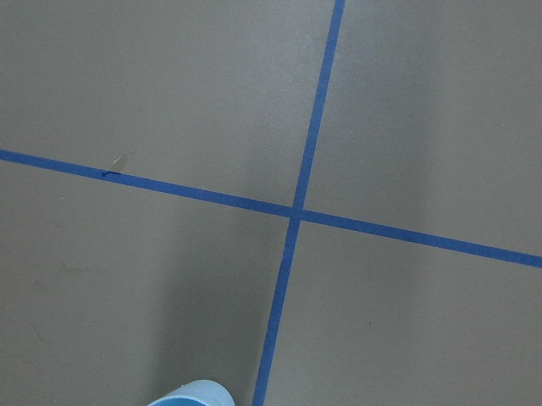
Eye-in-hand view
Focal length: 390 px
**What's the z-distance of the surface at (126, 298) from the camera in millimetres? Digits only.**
365

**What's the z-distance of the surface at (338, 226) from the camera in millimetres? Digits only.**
371

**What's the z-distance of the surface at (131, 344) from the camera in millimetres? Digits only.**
358

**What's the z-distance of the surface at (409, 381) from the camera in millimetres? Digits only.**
346

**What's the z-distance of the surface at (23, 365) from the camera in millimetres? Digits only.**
357

